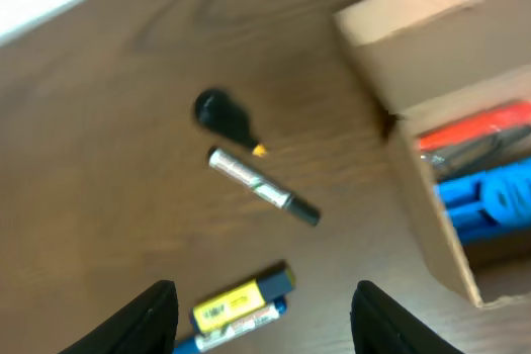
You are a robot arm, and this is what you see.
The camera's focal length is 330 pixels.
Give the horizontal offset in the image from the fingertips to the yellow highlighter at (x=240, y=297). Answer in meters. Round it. Maybe 0.02 m left.
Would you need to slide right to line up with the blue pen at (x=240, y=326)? No
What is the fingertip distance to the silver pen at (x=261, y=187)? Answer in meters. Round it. The fingertips are 0.25 m from the silver pen at (x=261, y=187).
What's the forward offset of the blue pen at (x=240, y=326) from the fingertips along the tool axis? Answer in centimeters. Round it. 16 cm or so.
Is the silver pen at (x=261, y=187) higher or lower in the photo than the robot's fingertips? In the photo, the silver pen at (x=261, y=187) appears higher than the robot's fingertips.
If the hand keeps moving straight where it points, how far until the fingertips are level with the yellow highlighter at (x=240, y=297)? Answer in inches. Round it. It's 7 in.
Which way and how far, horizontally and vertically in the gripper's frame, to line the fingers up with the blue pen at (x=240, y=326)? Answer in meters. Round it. The in-plane displacement from the gripper axis to the blue pen at (x=240, y=326) amounts to 0.02 m left and 0.20 m down.
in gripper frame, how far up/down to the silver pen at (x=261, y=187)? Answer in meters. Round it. The up/down move of the end effector in its own frame that lines it up with the silver pen at (x=261, y=187) is 0.08 m down.
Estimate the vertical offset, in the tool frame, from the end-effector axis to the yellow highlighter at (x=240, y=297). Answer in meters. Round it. For the arm to point straight at the yellow highlighter at (x=240, y=297), its up/down shift in gripper coordinates is 0.18 m down.
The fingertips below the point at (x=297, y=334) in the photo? No.
